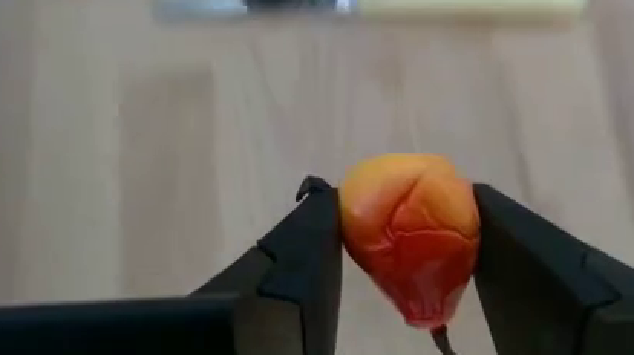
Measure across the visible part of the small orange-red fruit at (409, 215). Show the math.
True size ≈ 3.2 cm
Endpoints: (409, 153), (409, 323)
Size in pixels = 323 - 153 = 170 px
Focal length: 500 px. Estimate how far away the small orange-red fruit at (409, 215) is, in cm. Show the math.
Depth = focal length · true size / size in pixels = 500 · 3.2 / 170 = 9.4 cm
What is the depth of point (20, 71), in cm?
25.4
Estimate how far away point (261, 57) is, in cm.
24.7
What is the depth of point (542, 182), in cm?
22.3
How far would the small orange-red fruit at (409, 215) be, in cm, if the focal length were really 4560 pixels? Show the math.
Depth = focal length · true size / size in pixels = 4560 · 3.2 / 170 = 85.8 cm
